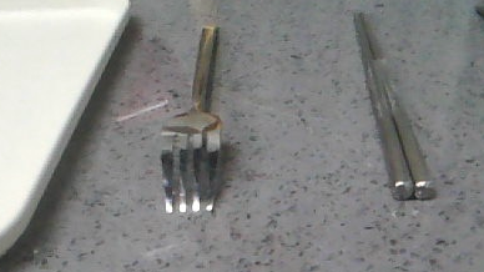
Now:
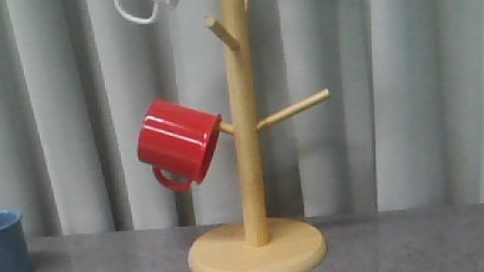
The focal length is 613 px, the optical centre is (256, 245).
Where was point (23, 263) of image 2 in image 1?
out of view
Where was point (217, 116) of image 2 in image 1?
out of view
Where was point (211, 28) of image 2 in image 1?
out of view
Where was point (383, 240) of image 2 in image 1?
out of view
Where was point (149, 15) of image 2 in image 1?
out of view
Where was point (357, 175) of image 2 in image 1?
out of view
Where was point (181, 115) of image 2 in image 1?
out of view
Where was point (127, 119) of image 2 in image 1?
out of view
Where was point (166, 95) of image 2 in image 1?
out of view
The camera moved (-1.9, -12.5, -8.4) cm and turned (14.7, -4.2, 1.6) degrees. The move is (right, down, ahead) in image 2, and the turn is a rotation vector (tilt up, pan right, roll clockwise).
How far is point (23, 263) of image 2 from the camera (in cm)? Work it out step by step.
Match in image 1: out of view, so can't triangulate
Depth ≈ 66.2 cm
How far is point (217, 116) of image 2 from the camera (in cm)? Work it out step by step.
Match in image 1: out of view, so can't triangulate
Depth ≈ 59.8 cm
